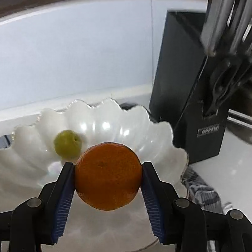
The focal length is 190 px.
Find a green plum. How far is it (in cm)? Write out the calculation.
Location: (67, 144)
Endpoints: (53, 144), (81, 147)
Size in pixels = sqrt((81 - 53)^2 + (147 - 144)^2) = 28 px
Physical size ≈ 4.9 cm
Depth = focal length * physical size / size in pixels = 190 * 4.9 / 28 = 33.3 cm
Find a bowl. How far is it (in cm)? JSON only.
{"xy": [154, 137], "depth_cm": 29.3}
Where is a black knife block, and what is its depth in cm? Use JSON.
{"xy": [197, 88], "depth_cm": 21.1}
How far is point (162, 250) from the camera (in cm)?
19.0
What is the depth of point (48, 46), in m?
0.330
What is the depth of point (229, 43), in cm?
16.7
